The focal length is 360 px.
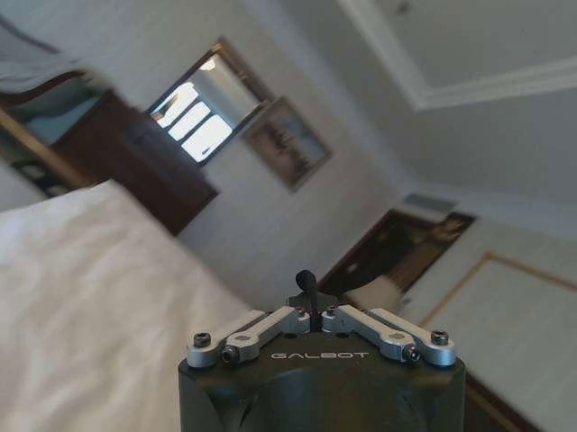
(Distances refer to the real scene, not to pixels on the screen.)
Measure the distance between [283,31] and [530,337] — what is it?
3164 mm

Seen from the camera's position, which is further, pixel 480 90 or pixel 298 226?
pixel 298 226

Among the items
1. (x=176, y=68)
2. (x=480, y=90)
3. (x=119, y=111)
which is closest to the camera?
(x=480, y=90)

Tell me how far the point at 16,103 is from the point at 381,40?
8.494 ft

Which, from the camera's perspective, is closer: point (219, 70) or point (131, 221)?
point (131, 221)

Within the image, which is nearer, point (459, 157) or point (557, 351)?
point (557, 351)

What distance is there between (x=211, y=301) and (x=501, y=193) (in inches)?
106.11

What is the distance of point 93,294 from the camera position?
733 mm

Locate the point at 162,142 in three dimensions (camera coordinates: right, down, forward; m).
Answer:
(-1.036, -0.643, 2.885)

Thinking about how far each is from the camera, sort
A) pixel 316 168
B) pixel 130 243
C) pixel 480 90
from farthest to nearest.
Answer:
pixel 316 168, pixel 480 90, pixel 130 243

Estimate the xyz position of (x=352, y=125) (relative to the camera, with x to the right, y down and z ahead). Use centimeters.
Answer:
(66.9, -102.4, 378.7)

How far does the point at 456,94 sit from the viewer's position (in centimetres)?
253.1

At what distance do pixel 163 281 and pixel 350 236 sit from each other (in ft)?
10.423

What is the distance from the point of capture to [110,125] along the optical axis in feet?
9.042

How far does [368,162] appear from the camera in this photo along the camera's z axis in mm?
3936

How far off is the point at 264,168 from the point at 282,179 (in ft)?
0.724

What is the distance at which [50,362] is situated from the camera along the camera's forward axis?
0.504 meters

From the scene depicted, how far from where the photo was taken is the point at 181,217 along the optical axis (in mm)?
3055

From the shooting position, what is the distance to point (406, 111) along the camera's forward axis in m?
3.057

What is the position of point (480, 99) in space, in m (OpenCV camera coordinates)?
(1.244, -0.798, 2.303)

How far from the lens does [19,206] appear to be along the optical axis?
3.858 ft

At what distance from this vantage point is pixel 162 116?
324.8 centimetres

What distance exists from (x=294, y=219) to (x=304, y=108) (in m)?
1.153
